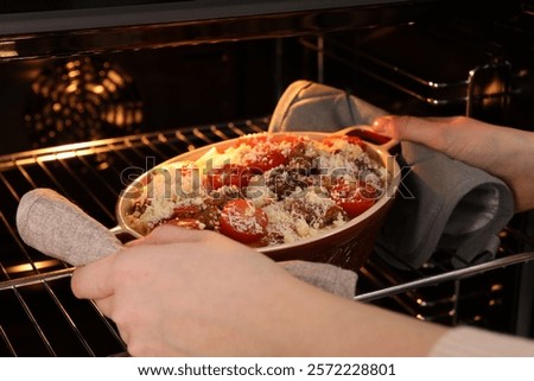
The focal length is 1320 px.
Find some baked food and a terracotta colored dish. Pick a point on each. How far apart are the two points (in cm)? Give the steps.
Baked food: at (264, 188), depth ≈ 105.4 cm
Terracotta colored dish: at (312, 248), depth ≈ 98.2 cm
Offset across the image ≈ 5.8 cm
Depth offset = 105.4 - 98.2 = 7.2 cm
Distance = sqrt(offset across the image^2 + depth offset^2) = sqrt(5.8^2 + 7.2^2) = 9.2 cm
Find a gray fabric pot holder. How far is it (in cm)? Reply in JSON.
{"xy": [421, 192], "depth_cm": 111.2}
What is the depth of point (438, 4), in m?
1.02
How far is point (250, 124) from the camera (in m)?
1.35
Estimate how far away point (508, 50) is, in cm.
114.0
